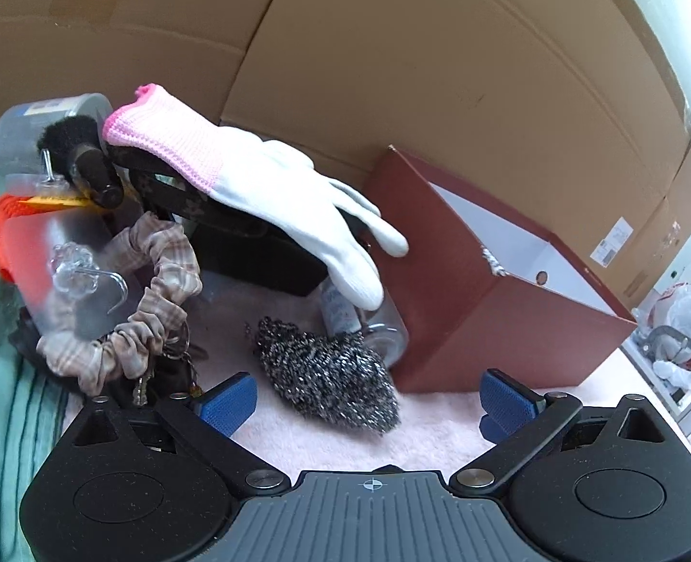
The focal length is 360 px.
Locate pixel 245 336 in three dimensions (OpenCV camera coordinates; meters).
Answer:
(-0.062, 0.034, 0.215)

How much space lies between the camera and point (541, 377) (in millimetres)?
288

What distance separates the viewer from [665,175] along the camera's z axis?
1.380 ft

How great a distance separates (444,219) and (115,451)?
212 mm

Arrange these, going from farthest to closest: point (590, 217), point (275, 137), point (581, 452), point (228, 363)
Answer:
point (590, 217)
point (275, 137)
point (228, 363)
point (581, 452)

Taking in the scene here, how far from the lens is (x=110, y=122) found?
0.352ft

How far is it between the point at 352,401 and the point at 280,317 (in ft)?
0.29

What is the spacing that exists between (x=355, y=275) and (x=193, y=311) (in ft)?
0.37

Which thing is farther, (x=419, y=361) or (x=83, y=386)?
(x=419, y=361)

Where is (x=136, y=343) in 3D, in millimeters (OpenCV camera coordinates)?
(-73, 21, 108)

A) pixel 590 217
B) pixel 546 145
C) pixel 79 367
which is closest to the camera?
pixel 79 367

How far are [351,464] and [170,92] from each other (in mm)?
301

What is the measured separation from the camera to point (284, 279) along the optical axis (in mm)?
250

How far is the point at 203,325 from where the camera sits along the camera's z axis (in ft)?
0.67

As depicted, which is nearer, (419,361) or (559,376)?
(419,361)

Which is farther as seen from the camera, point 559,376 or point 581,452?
point 559,376

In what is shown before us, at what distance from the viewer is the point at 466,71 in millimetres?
281

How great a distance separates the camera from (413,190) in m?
0.26

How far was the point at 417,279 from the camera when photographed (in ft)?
0.77

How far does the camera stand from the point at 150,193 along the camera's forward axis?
0.13m

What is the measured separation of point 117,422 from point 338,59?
0.29 metres

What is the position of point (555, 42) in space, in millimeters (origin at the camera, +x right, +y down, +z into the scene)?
(214, -253, 266)

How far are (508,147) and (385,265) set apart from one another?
0.21 meters
